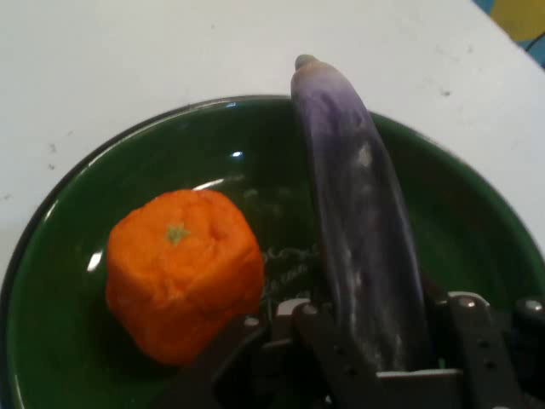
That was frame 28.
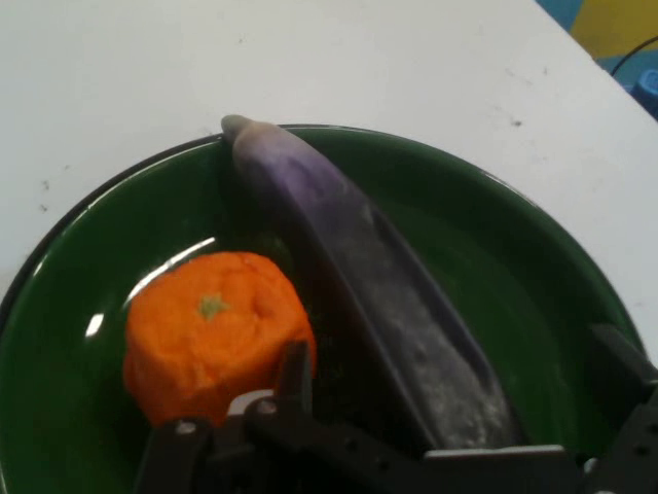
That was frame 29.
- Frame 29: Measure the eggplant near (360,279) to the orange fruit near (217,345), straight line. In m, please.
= 0.052
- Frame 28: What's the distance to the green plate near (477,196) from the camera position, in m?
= 0.250
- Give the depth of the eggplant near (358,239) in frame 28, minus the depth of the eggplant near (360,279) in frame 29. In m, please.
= -0.043
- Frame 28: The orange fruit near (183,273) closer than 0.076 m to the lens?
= No
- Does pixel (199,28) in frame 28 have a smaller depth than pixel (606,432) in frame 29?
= No
